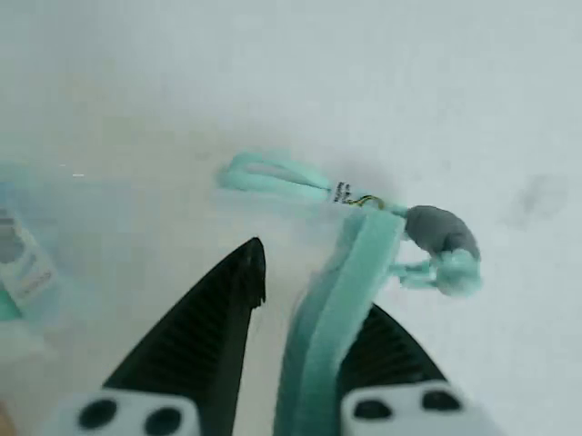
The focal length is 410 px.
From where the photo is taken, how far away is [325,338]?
9.1cm

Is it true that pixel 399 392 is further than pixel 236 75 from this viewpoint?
No

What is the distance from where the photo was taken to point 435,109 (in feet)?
0.62

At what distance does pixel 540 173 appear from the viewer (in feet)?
0.65

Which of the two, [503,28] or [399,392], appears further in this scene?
[503,28]

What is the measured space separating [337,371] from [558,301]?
0.590 feet

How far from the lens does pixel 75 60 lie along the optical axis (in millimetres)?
171

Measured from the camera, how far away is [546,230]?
0.672ft

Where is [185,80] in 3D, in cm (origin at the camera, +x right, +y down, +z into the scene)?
(-4.9, -5.9, 17.7)

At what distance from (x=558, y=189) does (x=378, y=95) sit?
101 millimetres

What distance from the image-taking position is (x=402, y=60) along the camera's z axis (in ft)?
0.60

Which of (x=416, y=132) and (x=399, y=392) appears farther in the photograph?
(x=416, y=132)

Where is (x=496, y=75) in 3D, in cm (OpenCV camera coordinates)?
(9.0, -6.5, 18.9)

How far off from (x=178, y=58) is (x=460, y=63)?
125 mm

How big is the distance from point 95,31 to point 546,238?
0.749 ft

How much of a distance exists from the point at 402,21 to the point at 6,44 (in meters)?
0.17

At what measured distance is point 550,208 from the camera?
7.98 inches

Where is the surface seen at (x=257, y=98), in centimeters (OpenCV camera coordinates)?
(-1.9, -5.3, 18.1)

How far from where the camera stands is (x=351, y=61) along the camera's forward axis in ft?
0.60

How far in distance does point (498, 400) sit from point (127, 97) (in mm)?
237

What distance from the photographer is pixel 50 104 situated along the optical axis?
0.17 m
